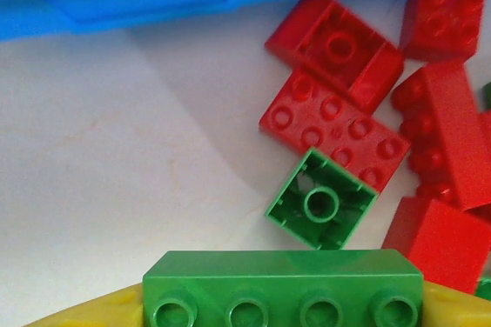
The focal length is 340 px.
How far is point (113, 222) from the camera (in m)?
0.166
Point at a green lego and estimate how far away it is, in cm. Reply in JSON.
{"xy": [322, 203], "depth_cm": 13.6}
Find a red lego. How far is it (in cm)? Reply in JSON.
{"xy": [441, 22], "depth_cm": 15.7}
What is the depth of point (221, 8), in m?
0.149
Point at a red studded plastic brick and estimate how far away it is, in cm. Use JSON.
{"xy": [322, 36], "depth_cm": 15.6}
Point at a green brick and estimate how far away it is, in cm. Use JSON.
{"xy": [242, 316], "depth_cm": 7.7}
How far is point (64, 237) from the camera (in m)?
0.164
